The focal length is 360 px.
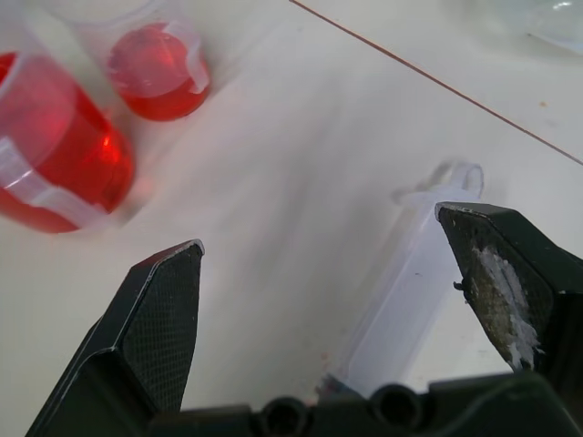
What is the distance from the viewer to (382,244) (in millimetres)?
219

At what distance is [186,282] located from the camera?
0.09 metres

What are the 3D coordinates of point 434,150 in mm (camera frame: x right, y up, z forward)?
(100, 46, 244)

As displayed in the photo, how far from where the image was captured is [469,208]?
85mm

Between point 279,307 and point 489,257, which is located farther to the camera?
point 279,307

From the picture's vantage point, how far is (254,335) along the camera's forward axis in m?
0.20

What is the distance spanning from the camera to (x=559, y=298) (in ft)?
0.19

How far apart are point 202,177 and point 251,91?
7.3cm

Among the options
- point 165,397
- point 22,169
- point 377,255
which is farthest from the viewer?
point 377,255

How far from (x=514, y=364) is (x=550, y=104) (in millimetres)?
264

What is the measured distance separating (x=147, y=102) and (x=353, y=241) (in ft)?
0.52

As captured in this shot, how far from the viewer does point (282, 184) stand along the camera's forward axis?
231 millimetres

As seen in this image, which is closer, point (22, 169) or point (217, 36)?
point (22, 169)

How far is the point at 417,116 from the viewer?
25.3 centimetres

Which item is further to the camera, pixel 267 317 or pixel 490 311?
pixel 267 317

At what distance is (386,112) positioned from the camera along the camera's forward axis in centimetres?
25.3

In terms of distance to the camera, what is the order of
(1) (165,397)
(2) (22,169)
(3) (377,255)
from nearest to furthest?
(1) (165,397), (2) (22,169), (3) (377,255)

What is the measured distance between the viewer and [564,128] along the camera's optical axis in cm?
25.3

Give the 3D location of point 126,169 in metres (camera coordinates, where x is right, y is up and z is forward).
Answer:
(-0.103, 0.031, 0.229)

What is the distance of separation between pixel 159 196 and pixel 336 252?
11.4 centimetres

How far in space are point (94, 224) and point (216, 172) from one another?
0.08 m

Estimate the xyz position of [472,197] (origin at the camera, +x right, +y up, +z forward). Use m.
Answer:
(0.119, 0.014, 0.231)

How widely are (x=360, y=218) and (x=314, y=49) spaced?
0.14m
